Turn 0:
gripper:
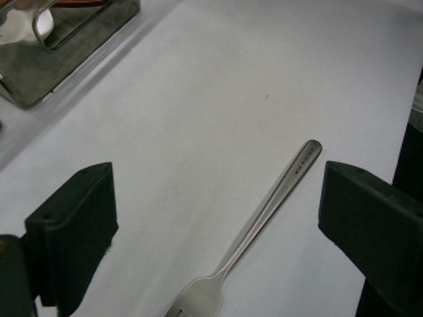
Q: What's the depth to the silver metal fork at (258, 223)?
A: 19.7cm
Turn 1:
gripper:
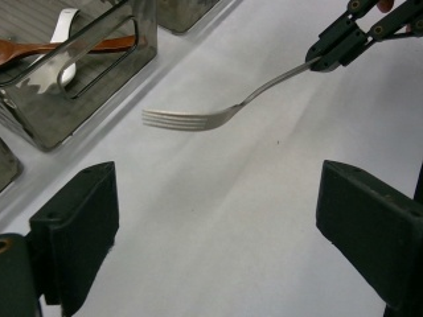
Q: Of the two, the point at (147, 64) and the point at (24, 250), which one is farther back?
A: the point at (147, 64)
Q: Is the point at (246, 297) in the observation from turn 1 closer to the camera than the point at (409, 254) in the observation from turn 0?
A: no
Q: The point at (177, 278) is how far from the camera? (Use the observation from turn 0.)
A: 17.4cm
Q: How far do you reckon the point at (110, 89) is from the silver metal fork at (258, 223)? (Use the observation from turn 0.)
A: 15.5cm
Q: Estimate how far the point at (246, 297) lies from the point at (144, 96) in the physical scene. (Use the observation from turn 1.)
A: 18.5cm
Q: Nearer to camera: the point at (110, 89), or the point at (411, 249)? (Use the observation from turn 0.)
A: the point at (411, 249)
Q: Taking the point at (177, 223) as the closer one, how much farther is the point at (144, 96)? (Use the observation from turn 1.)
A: 5.3cm
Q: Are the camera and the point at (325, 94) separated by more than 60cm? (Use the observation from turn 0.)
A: no
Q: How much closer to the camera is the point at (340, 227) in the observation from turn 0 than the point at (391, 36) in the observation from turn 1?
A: 11.0cm
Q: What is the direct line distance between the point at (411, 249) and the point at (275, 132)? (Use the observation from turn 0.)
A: 17.1cm
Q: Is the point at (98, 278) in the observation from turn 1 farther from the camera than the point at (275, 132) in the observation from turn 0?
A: no
